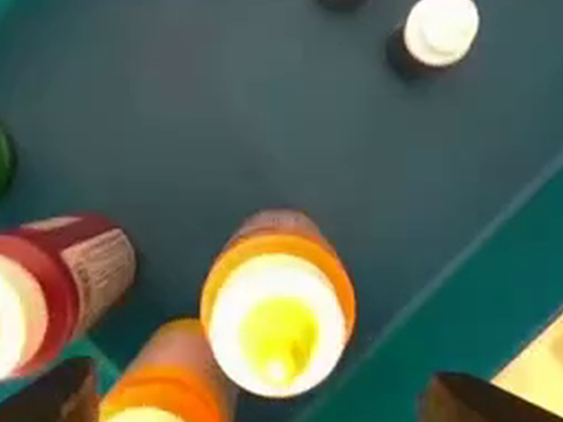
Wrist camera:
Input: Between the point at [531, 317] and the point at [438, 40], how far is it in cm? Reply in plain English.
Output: They're about 7.4 cm apart.
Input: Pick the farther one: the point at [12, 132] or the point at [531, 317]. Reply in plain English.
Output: Looks like the point at [12, 132].
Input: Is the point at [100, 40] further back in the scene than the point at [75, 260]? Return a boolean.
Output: true
